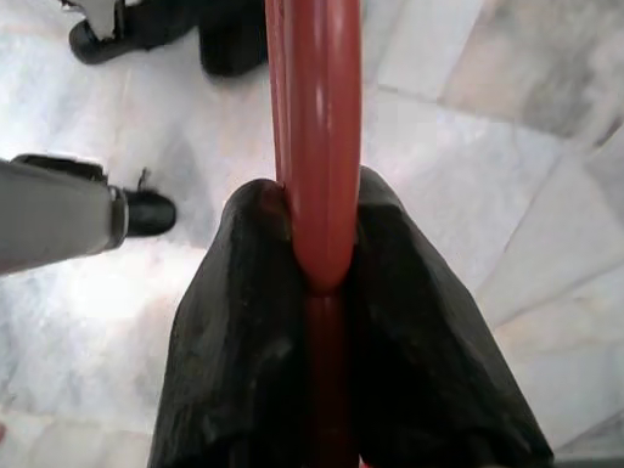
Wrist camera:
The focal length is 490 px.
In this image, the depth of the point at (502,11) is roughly eighty-one centimetres.
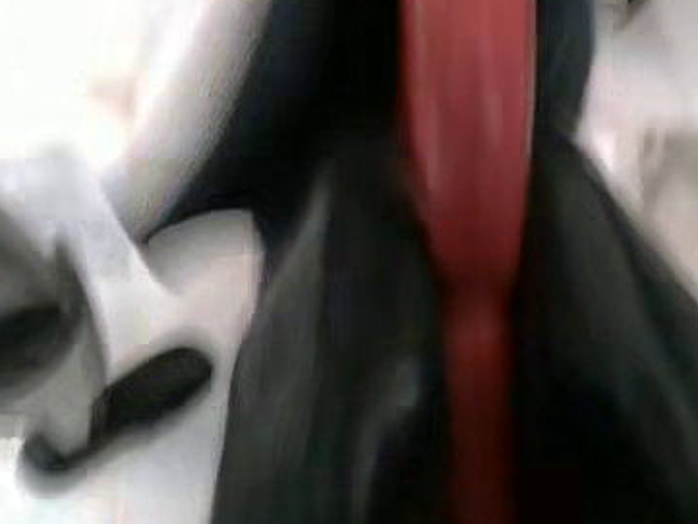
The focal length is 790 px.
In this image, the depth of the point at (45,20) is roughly ninety-eight centimetres.
